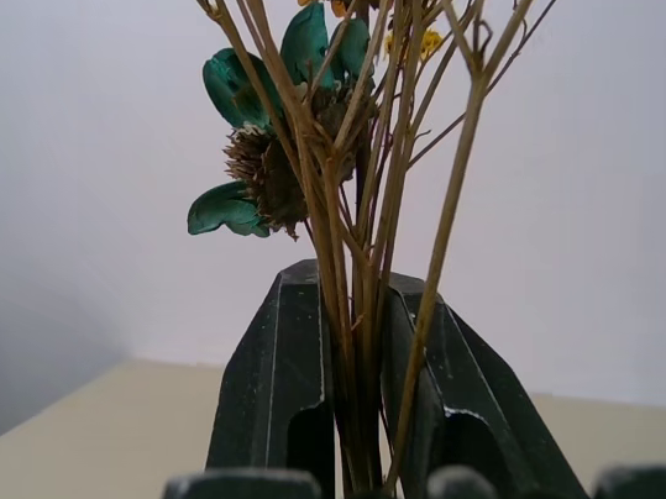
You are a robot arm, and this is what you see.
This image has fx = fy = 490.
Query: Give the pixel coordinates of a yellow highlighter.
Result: No yellow highlighter in view, so I can't say.
Query: What depth does the camera see the stems at 352,246 at in cm? Reply in plain English.
Result: From the viewpoint of this photo, the stems at 352,246 are 7.8 cm away.
